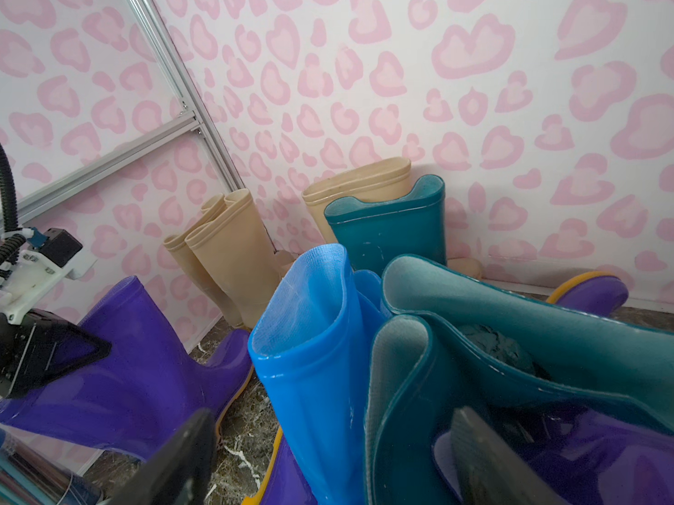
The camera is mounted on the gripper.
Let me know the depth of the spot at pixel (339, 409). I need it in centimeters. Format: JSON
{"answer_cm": 18}
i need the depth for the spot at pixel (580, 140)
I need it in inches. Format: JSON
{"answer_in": 16}
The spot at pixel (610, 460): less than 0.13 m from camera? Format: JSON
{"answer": false}
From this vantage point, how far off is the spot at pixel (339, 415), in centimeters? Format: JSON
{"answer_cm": 18}
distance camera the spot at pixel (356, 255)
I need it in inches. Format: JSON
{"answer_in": 17}
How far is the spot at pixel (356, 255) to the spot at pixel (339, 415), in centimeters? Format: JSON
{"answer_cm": 27}
